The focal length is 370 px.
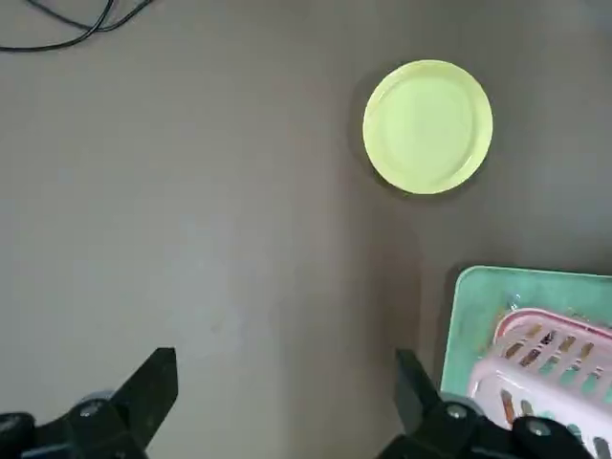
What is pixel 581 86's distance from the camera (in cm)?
53.6

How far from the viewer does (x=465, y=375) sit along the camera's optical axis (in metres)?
0.587

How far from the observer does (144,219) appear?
553 millimetres

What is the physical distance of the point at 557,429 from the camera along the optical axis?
0.087m

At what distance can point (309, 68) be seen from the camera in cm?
53.0

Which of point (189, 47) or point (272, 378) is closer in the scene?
point (189, 47)

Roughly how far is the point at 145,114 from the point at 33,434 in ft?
1.710

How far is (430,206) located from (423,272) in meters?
0.101

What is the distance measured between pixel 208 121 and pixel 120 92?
133mm

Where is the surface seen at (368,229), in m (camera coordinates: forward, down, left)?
(0.560, -0.009, -0.092)

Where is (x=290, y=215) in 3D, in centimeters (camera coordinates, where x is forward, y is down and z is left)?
(55.5, -2.9, 2.6)

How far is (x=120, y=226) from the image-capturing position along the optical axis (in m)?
0.554

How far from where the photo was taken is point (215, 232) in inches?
21.93

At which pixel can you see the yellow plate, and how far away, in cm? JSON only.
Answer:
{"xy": [428, 126], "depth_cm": 53.8}

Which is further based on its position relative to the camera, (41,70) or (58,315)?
(58,315)

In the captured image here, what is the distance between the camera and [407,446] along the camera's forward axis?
0.251 feet

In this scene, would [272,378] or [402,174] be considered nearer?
[402,174]

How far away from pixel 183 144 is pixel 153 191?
0.082 meters
